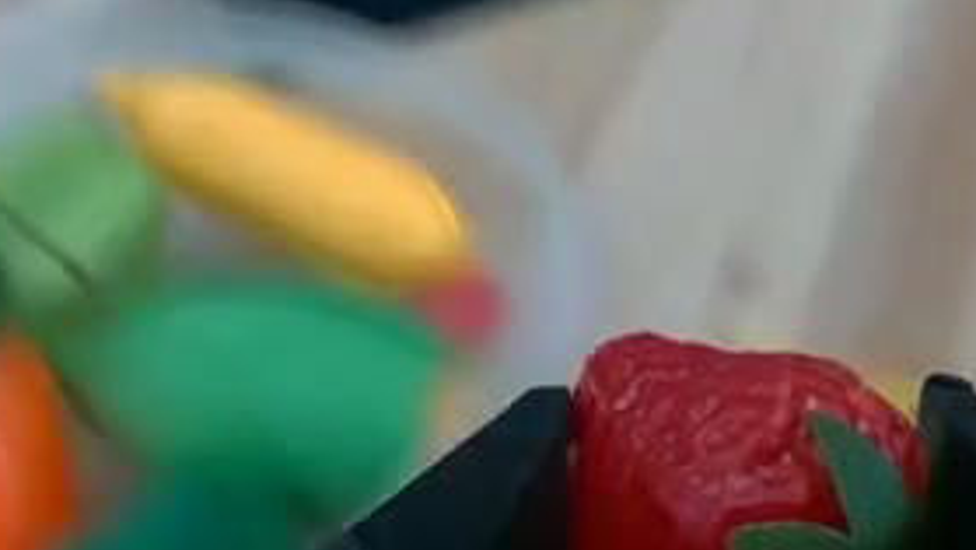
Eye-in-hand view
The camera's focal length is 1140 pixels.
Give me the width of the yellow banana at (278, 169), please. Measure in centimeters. about 3 cm
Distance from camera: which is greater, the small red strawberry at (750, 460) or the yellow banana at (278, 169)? the yellow banana
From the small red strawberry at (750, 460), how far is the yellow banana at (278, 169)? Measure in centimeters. about 19 cm
